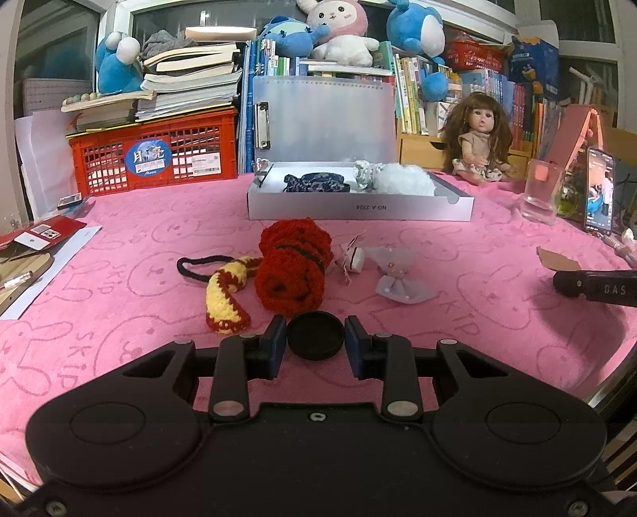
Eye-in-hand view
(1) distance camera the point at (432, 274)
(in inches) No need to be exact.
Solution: 10
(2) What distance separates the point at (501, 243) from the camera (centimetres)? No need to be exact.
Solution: 32
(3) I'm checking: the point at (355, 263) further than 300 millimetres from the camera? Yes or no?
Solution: No.
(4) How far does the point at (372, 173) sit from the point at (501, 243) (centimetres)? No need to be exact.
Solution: 23
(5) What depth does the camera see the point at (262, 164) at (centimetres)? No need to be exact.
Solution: 58
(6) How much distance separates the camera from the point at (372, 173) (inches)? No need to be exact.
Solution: 18
